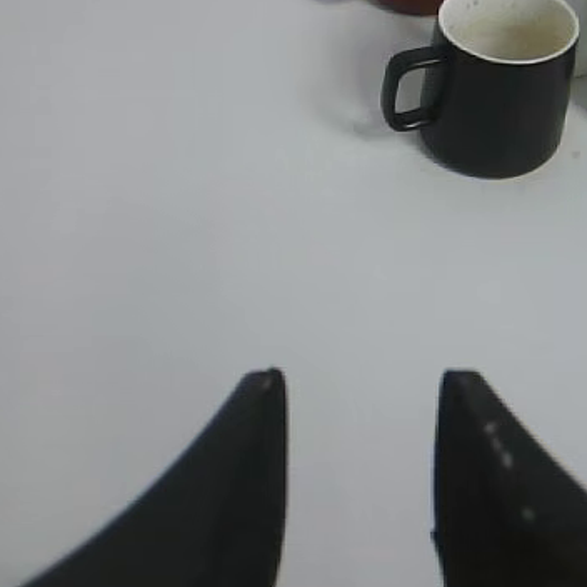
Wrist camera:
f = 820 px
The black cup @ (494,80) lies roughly 35.7 cm from the fingertips.
